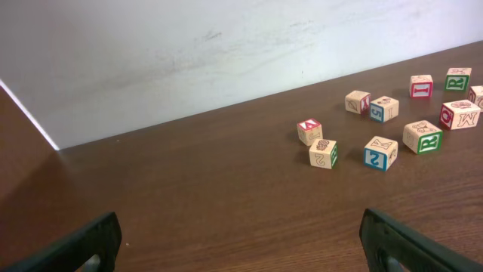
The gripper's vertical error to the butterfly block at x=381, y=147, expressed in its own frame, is 7.9 centimeters down.
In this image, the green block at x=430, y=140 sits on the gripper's right.
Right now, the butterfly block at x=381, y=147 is 28.4 centimeters from the gripper tips.
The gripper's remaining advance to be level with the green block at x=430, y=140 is 21.3 centimeters.
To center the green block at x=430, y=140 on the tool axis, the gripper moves 24.7 centimeters right and 7.2 centimeters down.
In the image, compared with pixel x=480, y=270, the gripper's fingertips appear higher.
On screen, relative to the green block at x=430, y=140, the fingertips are lower.
